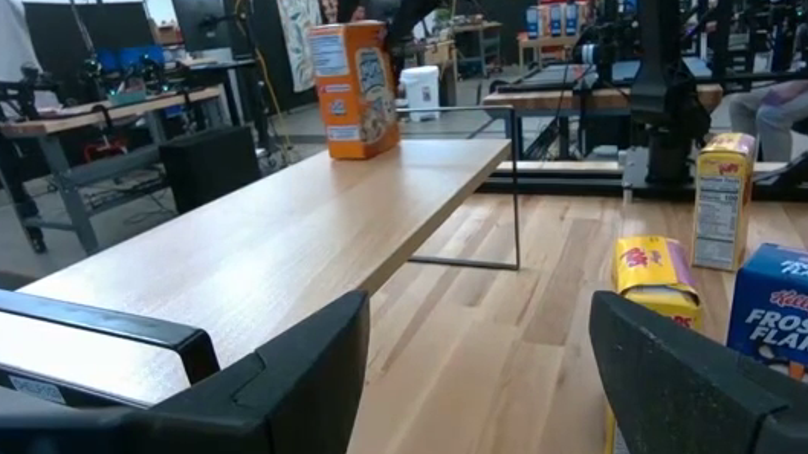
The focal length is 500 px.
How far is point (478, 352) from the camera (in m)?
0.423
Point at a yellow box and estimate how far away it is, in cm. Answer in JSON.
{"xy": [724, 162], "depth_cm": 46.7}
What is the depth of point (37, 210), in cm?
315.4
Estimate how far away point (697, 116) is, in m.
0.653
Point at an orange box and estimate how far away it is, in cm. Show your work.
Position in the image: (352, 61)
Edge pixels: (346, 25), (365, 158)
Apparent size = √((365 - 346)² + (158 - 25)²) = 134 px
Real size ≈ 11.8 cm
Distance = focal length × real size / apparent size = 500 × 11.8 / 134 = 44.0 cm
